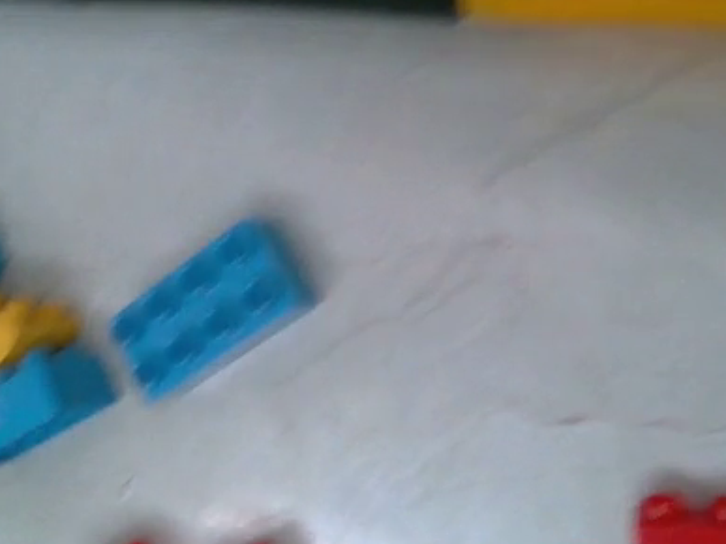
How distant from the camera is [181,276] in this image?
227 millimetres

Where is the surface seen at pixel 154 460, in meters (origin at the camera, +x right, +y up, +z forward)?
(-0.075, -0.067, 0.256)

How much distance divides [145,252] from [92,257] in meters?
0.024

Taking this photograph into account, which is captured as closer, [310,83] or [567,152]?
[567,152]

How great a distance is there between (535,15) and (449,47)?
0.143ft

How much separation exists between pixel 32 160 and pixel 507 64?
179 millimetres

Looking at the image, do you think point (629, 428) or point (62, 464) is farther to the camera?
point (62, 464)

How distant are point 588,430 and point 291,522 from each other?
0.325ft

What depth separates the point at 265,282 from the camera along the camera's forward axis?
218mm

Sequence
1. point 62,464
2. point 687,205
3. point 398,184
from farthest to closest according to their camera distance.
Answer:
point 62,464, point 398,184, point 687,205

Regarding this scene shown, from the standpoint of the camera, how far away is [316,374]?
235 millimetres

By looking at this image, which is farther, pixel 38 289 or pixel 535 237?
pixel 38 289

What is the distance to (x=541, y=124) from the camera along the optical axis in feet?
0.695

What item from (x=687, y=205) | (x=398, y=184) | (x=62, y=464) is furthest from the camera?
(x=62, y=464)

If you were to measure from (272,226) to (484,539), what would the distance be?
11.6cm

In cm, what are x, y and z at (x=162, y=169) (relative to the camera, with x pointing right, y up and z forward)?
(-7.0, 3.5, 25.6)

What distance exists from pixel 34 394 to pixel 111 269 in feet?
0.174

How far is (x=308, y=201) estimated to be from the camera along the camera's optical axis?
23.6 cm

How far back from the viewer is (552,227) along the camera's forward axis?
21.0cm

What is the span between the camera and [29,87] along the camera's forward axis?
27.8 centimetres

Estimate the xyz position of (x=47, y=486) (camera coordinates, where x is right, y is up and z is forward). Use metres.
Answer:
(-0.122, -0.083, 0.273)

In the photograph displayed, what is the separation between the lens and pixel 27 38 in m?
0.279

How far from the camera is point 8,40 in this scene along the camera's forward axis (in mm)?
282
